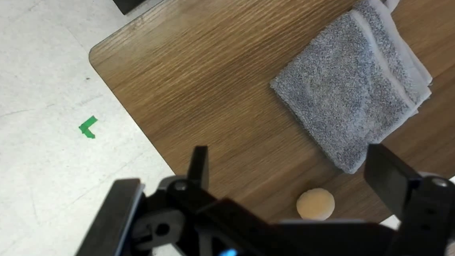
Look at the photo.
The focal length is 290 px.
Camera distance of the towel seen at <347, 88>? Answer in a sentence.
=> The towel seen at <347, 88> lies at roughly 39.4 centimetres from the camera.
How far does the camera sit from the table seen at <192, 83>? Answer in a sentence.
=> The distance between the lens and the table seen at <192, 83> is 38.0 centimetres.
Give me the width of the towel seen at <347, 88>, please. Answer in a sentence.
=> Side to side, the width of the towel seen at <347, 88> is about 17.1 centimetres.
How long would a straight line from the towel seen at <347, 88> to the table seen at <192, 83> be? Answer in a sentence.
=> Measured in 3D, the distance from the towel seen at <347, 88> to the table seen at <192, 83> is 20.7 centimetres.
